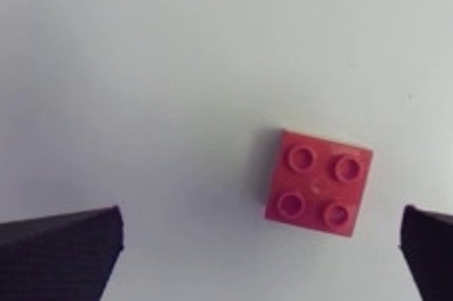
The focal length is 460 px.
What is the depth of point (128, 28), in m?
0.177
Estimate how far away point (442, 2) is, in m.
0.169
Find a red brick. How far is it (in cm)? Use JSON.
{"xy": [318, 182], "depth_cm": 15.3}
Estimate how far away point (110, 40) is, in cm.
17.7
